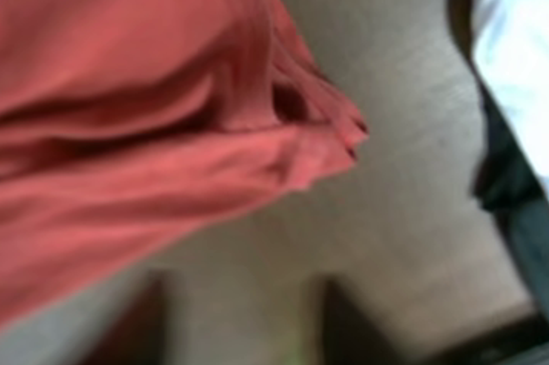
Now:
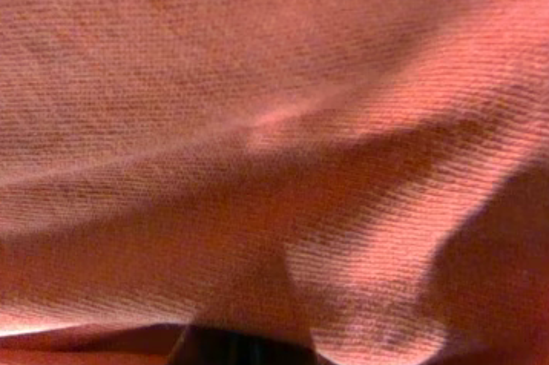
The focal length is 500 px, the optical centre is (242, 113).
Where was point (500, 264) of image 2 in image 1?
[97, 103]
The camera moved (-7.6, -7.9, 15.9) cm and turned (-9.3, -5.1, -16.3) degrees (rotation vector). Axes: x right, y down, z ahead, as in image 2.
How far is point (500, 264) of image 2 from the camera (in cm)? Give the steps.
Match in image 1: (97, 103)
Lens distortion: small
With the camera's turn undone = (97, 103) rotated by (9.3, 5.1, 16.3) degrees = (161, -12)
Disparity in x = 161 − 500 = -339 px
Pixels from centre = 161 − 242 = -81 px
Depth = (focal length × move right − pixels from centre × move ahead) ÷ disparity = (500 × (-7.6) − (-81) × 15.9) ÷ (-339) = (-3800 − (-1287.9)) ÷ (-339) = -2512.1 ÷ (-339) = 7.4 cm
